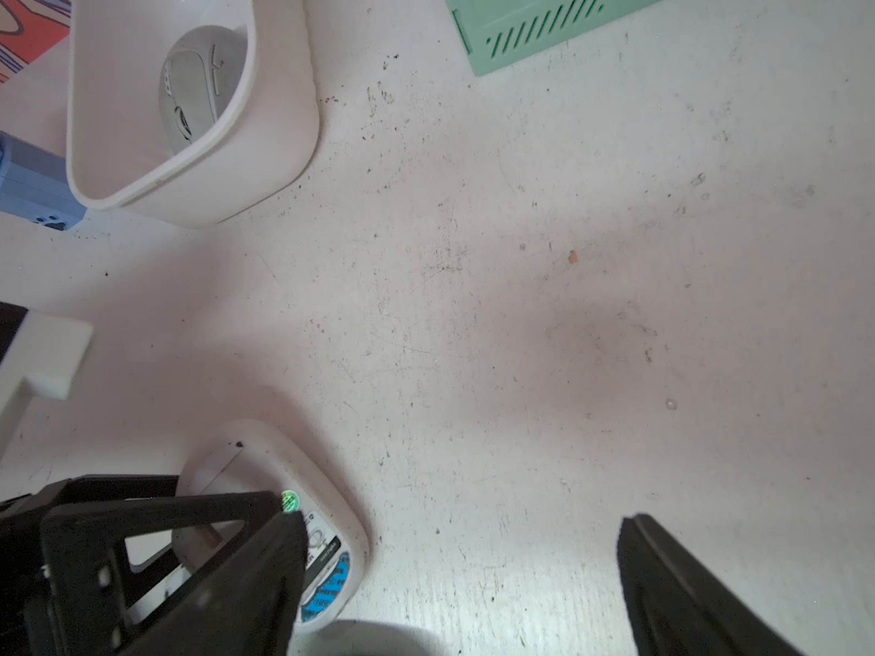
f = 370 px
How far left or right, up or down, and forward or back must the fingertips move to reach the white mouse seen at [208, 53] in millimeters?
left 186 mm, up 134 mm, forward 246 mm
